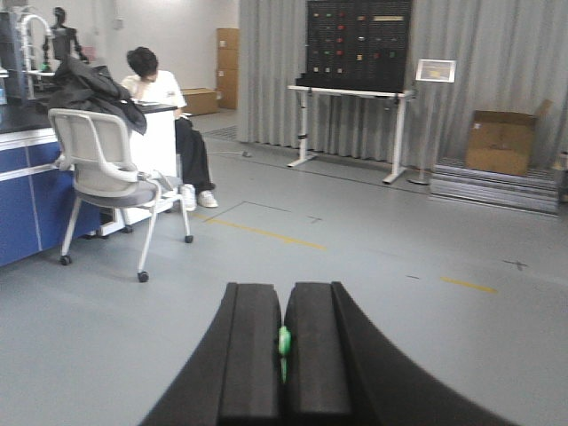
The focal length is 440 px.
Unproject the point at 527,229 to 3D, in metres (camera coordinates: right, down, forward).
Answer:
(1.745, 0.217, 3.169)

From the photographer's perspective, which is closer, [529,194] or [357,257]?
[357,257]

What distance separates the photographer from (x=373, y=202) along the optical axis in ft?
11.759

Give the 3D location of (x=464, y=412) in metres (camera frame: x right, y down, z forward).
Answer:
(0.028, 0.033, 0.068)

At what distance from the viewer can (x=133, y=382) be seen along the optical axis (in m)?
1.580

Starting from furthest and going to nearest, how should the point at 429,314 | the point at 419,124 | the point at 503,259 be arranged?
the point at 419,124
the point at 503,259
the point at 429,314

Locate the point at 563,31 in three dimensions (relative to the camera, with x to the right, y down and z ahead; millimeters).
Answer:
(2388, -1436, 3775)

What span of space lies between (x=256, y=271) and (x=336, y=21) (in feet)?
8.658

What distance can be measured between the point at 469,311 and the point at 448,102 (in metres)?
2.812

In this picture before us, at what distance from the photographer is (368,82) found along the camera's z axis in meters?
3.999

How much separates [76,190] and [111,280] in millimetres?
490

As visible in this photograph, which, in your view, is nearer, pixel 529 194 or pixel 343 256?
pixel 343 256

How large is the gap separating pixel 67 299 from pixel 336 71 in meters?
3.032

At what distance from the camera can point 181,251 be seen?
258.4cm

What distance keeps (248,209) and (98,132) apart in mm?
1452

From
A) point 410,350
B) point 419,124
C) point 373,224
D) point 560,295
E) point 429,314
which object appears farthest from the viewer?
point 419,124

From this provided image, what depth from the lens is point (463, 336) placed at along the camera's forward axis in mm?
1908

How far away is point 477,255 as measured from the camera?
8.898 feet

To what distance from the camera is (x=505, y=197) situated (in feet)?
11.848

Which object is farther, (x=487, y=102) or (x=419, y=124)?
(x=419, y=124)

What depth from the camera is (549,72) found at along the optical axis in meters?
3.901

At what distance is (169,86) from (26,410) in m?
2.619

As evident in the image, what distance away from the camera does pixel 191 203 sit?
10.400ft
